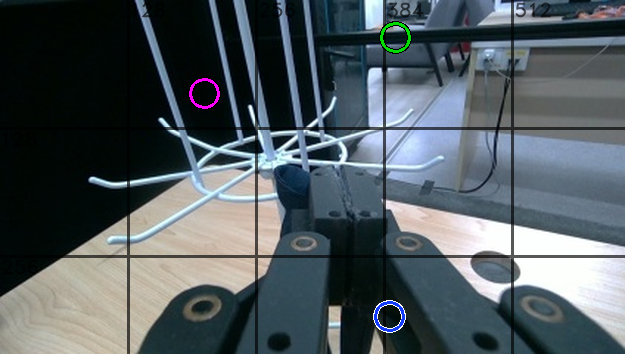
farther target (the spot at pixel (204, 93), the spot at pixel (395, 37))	The spot at pixel (204, 93)
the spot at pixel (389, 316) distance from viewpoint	0.074 meters
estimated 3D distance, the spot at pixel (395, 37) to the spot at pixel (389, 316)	1.032 meters
